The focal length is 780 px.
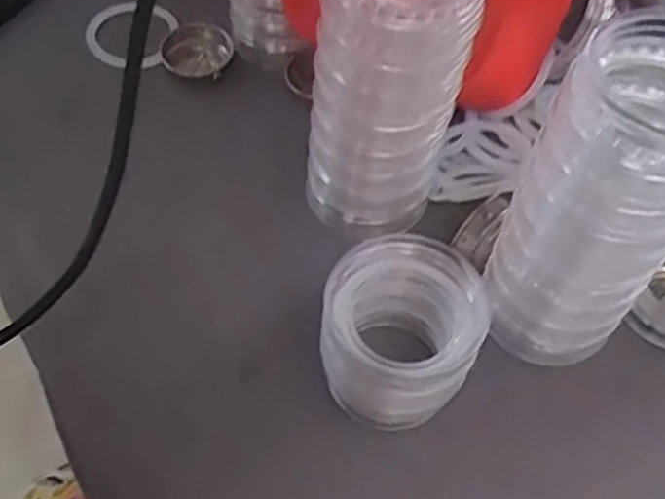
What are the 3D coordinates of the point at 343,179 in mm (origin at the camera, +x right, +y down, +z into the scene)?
(6, -38, 424)

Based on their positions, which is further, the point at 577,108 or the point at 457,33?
the point at 457,33

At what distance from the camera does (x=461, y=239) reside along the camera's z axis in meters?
0.390

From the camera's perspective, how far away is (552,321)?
0.379m

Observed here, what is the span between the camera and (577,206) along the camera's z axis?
32.1 centimetres

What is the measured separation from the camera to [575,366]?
1.304 ft

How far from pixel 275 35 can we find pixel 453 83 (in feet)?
0.594

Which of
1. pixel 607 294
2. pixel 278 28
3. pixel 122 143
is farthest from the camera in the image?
pixel 278 28

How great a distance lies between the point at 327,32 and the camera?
0.345m

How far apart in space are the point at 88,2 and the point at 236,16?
0.106 meters

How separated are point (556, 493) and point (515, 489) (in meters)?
0.018

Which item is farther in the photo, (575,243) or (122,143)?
(575,243)

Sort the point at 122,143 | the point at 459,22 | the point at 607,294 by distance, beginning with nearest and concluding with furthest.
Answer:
the point at 122,143 → the point at 459,22 → the point at 607,294

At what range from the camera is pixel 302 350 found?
38.4 cm

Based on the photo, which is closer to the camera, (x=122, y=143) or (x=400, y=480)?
(x=122, y=143)

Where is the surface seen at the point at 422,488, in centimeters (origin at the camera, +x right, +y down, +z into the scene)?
(4.1, 11.0, 35.4)

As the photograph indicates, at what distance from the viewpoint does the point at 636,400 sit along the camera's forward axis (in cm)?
38.6

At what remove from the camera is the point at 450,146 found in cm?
46.0

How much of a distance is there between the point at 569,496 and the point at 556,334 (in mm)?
77

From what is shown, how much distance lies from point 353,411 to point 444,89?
6.10 inches

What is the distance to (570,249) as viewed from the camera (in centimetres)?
34.0

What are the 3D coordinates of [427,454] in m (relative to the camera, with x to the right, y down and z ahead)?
(0.045, 0.096, 0.364)

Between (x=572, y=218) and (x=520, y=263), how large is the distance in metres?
0.044
